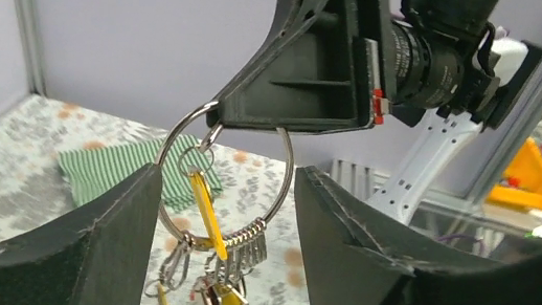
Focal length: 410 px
How far ahead along the tool axis is the yellow key at pixel <213, 226> from the TCP (inches)? Answer in JSON. Answer: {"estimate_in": 0.4}
What's the sideways correction so the jaws line up with the yellow key at pixel <213, 226> (inches)? Answer in JSON. Use signs: + is right. Answer: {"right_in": -0.3}
